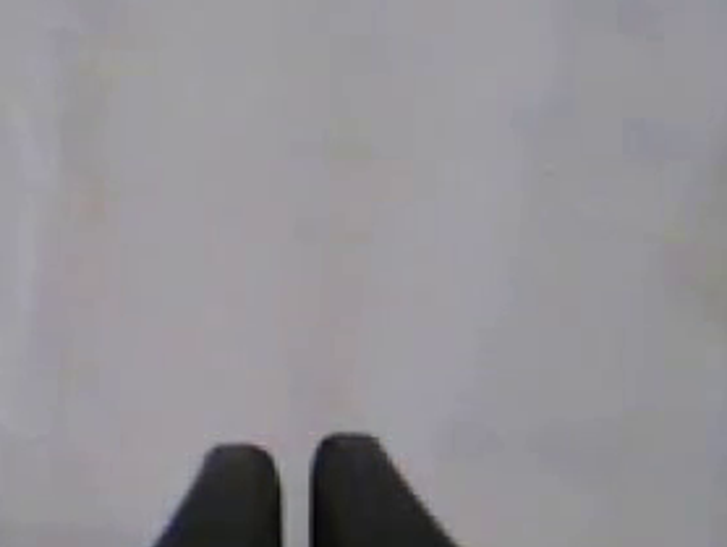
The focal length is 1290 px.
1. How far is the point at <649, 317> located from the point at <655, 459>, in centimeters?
9.2cm
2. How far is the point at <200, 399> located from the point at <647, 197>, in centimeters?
29.2cm
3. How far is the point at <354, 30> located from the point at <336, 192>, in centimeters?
9.5cm
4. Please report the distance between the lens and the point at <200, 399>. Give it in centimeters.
The depth is 78.9cm.
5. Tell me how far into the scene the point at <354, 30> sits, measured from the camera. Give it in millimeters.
Depth: 726mm.
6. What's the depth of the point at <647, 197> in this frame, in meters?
Close to 0.768m.
